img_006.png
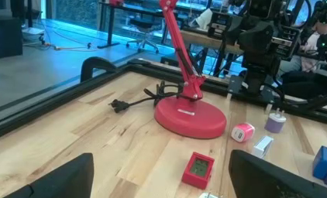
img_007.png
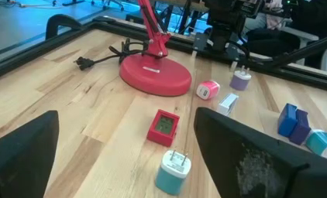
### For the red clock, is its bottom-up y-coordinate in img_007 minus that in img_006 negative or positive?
Positive.

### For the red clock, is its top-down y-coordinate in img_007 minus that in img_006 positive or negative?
Negative.

